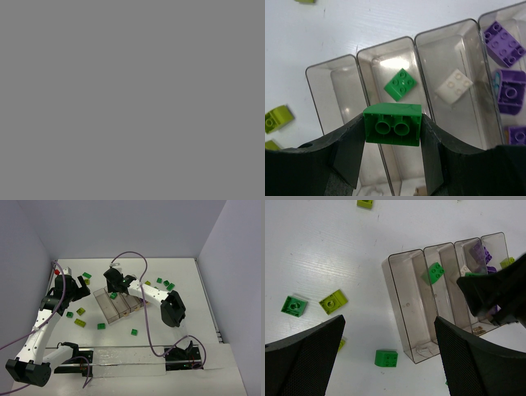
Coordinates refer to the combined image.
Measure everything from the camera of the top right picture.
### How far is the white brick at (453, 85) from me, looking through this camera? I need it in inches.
Its depth is about 9.3 inches.

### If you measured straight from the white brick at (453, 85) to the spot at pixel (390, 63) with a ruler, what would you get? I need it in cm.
I'd say 10.7 centimetres.

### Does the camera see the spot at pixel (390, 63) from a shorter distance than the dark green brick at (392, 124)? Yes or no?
No.

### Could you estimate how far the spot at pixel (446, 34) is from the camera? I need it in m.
Approximately 0.235 metres.

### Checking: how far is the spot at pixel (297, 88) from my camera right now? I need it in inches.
11.6 inches or so.

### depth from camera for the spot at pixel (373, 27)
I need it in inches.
10.4 inches from the camera.

